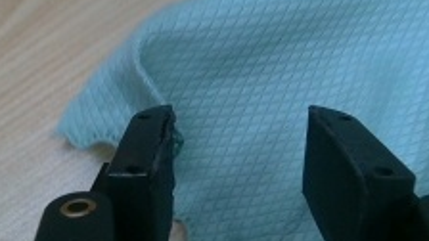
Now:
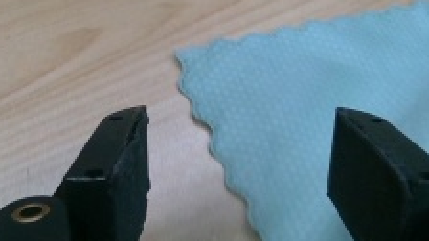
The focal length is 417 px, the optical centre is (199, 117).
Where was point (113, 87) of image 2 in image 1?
[46, 40]
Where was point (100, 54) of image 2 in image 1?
[31, 10]
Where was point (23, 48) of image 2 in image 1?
out of view
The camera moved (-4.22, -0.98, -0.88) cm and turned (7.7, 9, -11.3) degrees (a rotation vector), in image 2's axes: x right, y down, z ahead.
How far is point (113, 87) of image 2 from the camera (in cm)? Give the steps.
Same point in image 1: (46, 40)
Lens distortion: small
With the camera's turn undone = (46, 40) rotated by (-7.7, -9, 11.3) degrees = (-15, 57)
Parallax in x = -15 - 113 = -128 px
Pixels from centre = -15 - 199 = -214 px
Depth = (focal length × move right - pixels from centre × move ahead) / parallax = (417 × (-4.22) - (-214) × (-0.88)) / (-128) = (-1759.74 - 188.32) / (-128) = -1948.06 / (-128) = 15.2 cm
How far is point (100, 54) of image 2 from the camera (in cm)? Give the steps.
Same point in image 1: (31, 10)
Lens distortion: small
With the camera's turn undone = (31, 10) rotated by (-7.7, -9, 11.3) degrees = (-23, 24)
Parallax in x = -23 - 100 = -123 px
Pixels from centre = -23 - 199 = -222 px
Depth = (focal length × move right - pixels from centre × move ahead) / parallax = (417 × (-4.22) - (-222) × (-0.88)) / (-123) = (-1759.74 - 195.36) / (-123) = -1955.1 / (-123) = 15.9 cm
